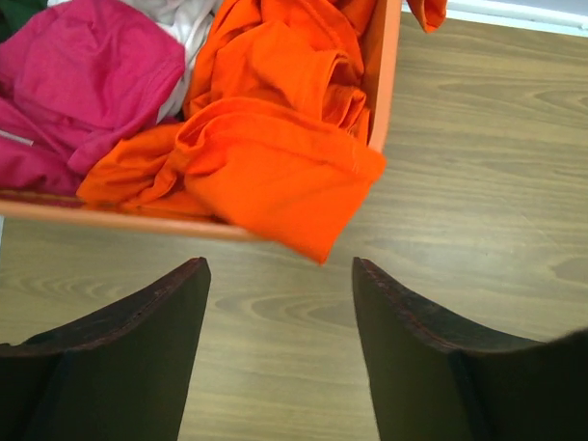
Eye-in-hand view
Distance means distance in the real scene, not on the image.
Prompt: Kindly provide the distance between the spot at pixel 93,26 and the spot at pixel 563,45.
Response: 0.433 m.

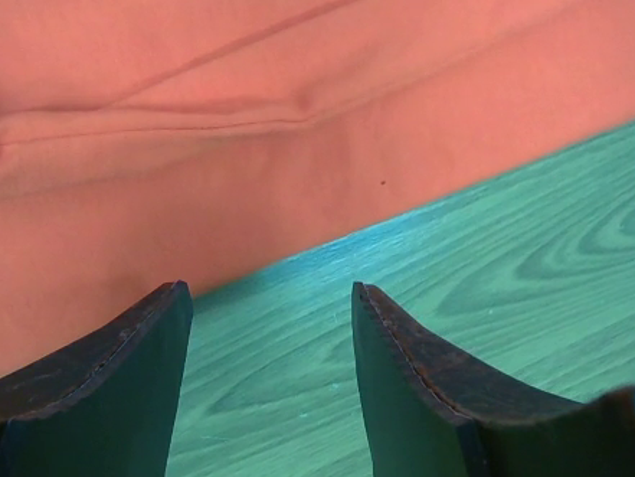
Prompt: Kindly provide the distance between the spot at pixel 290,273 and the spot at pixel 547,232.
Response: 0.104 m.

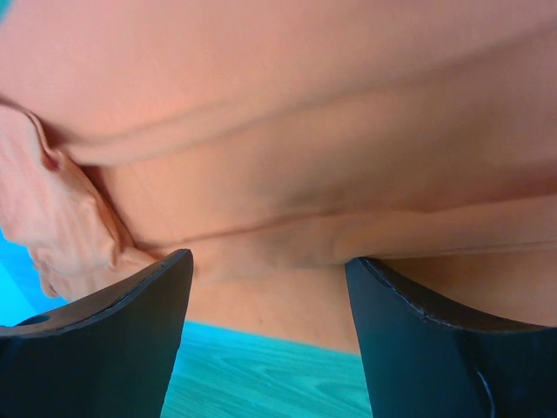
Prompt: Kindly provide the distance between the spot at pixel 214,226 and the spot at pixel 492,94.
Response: 0.142 m.

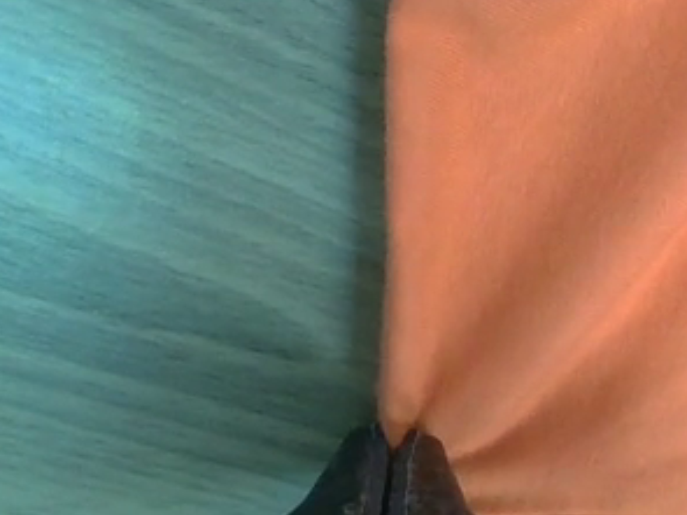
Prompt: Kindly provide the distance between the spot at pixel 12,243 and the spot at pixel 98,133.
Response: 0.020 m.

